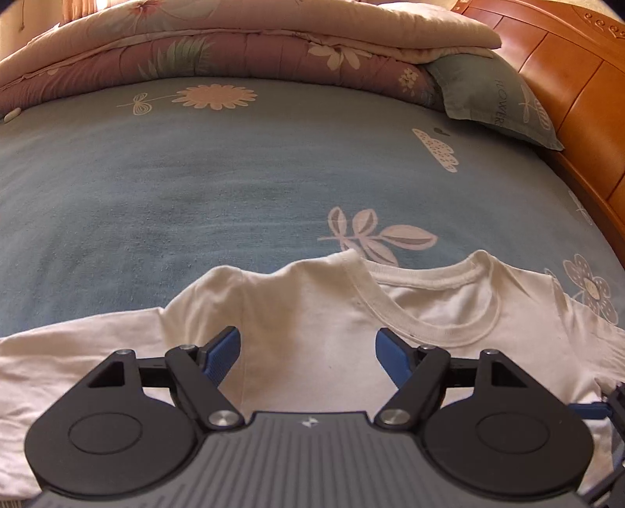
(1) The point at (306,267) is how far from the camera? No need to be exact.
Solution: 22 centimetres
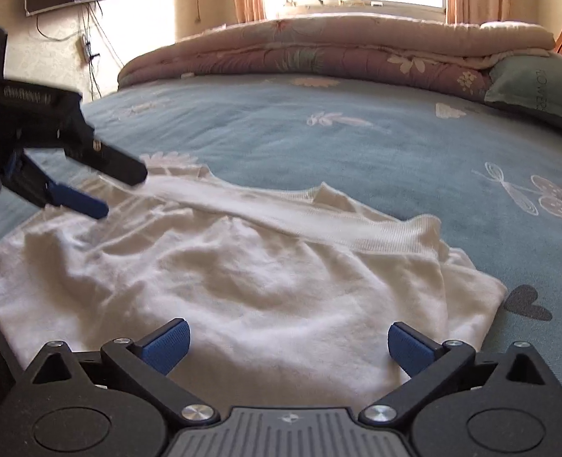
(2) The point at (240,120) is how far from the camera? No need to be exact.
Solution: 54 centimetres
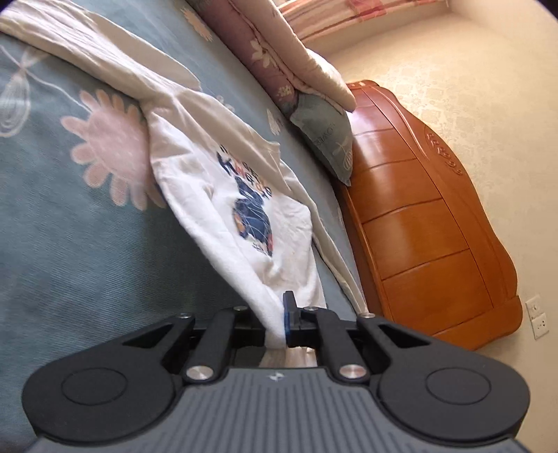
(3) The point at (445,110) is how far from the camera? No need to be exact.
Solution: 123 centimetres
